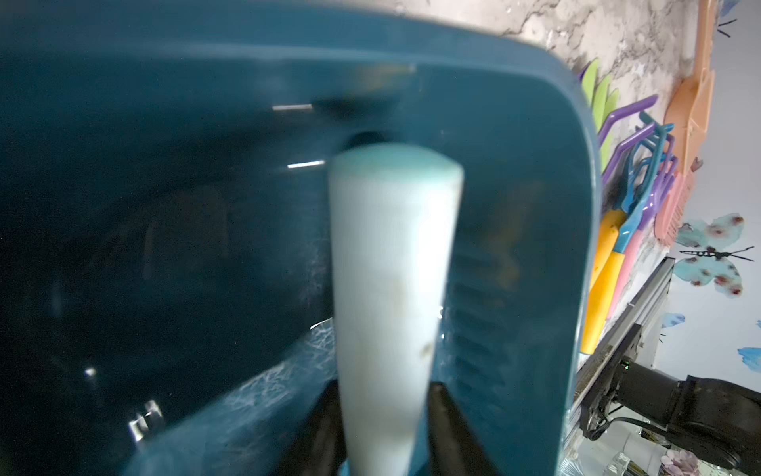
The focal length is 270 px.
sideways move to the yellow handle at (601, 294) - right 20.8 centimetres
the yellow handle at (601, 294) depth along approach from the jaw tips - 14.4 centimetres
